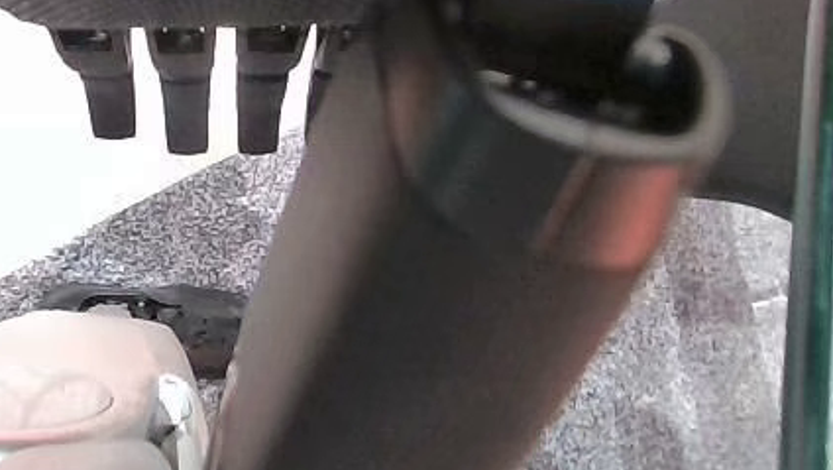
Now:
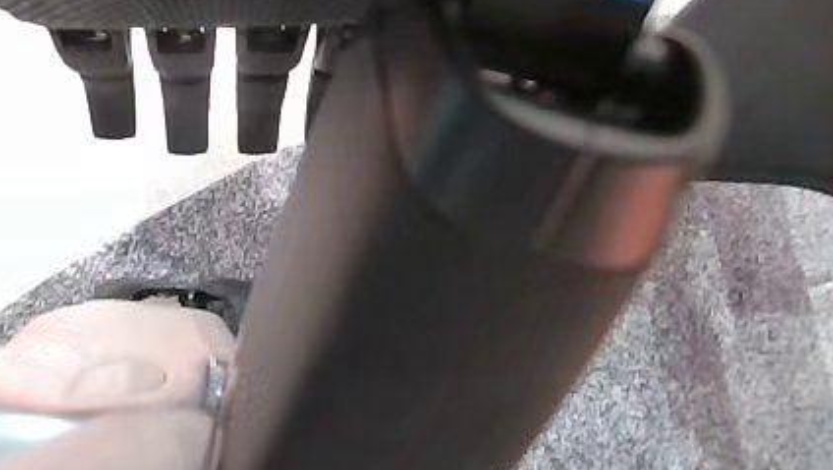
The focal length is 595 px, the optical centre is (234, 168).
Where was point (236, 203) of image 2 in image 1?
[192, 207]
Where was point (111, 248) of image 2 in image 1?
[61, 252]
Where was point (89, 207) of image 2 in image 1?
[40, 210]
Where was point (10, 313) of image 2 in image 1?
out of view
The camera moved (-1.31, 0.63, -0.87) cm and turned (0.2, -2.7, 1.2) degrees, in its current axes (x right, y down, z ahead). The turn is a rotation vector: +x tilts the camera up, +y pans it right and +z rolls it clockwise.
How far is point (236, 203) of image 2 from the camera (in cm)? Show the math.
Same point in image 1: (192, 207)
Lens distortion: small
Without the rotation = (192, 207) rotated by (-0.2, 2.7, -1.2) degrees = (221, 210)
Disparity in x = 221 - 236 = -15 px
Pixels from centre = 221 - 234 = -13 px
Depth = (focal length * move right - pixels from centre * move ahead) / disparity = (595 * (-1.31) - (-13) * (-0.87)) / (-15) = (-779.45 - 11.31) / (-15) = -790.76 / (-15) = 52.7 cm
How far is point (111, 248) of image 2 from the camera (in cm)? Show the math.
Same point in image 1: (61, 252)
Lens distortion: small
Without the rotation = (61, 252) rotated by (-0.2, 2.7, -1.2) degrees = (93, 256)
Disparity in x = 93 - 111 = -18 px
Pixels from centre = 93 - 234 = -141 px
Depth = (focal length * move right - pixels from centre * move ahead) / disparity = (595 * (-1.31) - (-141) * (-0.87)) / (-18) = (-779.45 - 122.67) / (-18) = -902.12 / (-18) = 50.1 cm
